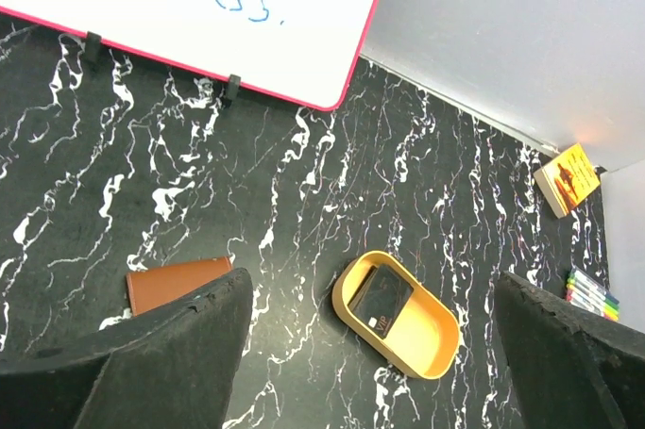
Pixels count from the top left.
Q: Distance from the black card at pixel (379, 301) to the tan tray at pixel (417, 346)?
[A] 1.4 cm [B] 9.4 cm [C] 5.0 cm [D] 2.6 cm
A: B
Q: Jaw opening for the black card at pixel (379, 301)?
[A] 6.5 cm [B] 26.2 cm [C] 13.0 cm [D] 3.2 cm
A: A
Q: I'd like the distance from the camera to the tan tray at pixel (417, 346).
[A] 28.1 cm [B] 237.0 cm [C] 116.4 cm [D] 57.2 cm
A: D
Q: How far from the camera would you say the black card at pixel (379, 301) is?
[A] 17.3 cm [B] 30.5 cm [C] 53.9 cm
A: C
